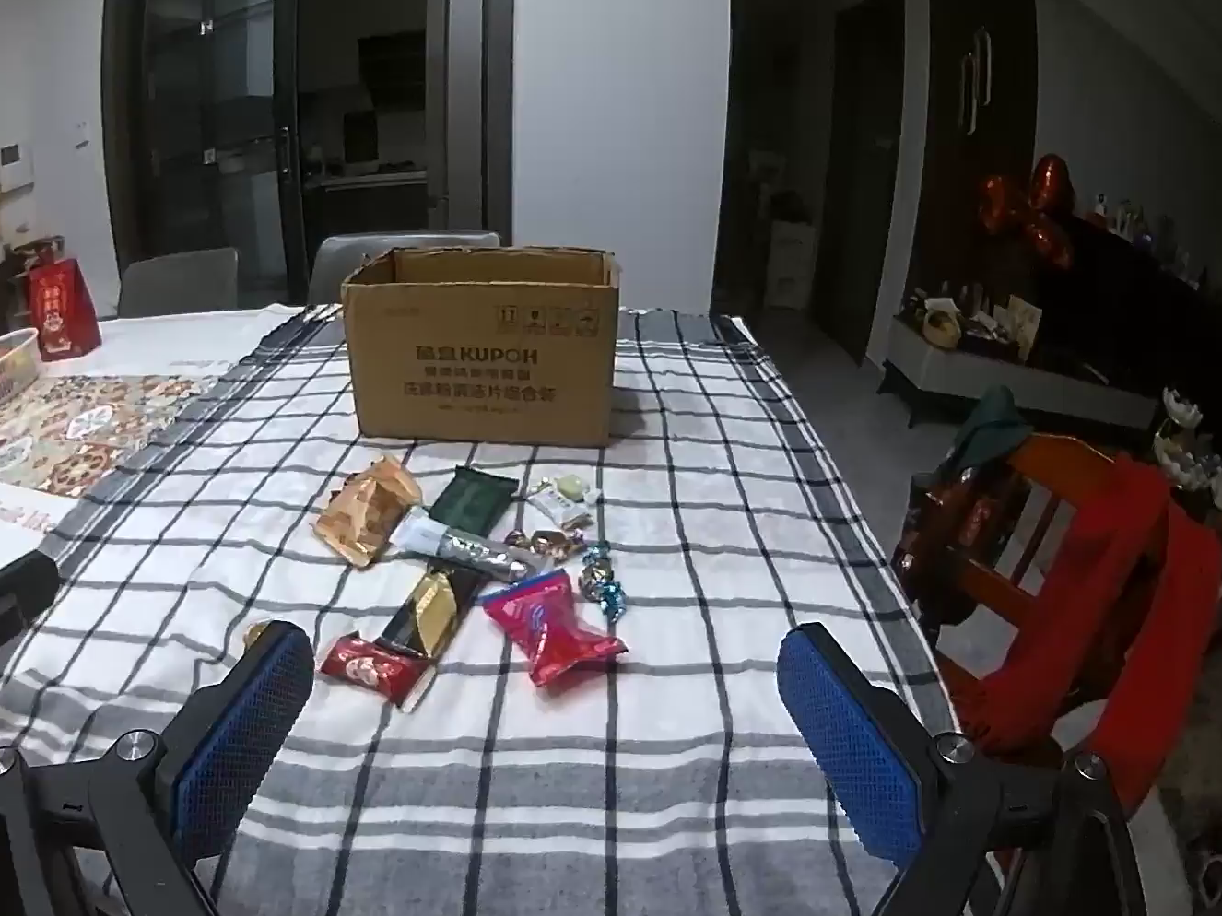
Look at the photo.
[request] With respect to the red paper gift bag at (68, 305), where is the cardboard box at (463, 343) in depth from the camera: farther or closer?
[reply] closer
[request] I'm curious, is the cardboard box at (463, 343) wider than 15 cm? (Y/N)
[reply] Y.
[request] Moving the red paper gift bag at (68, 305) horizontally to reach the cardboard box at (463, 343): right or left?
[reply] right
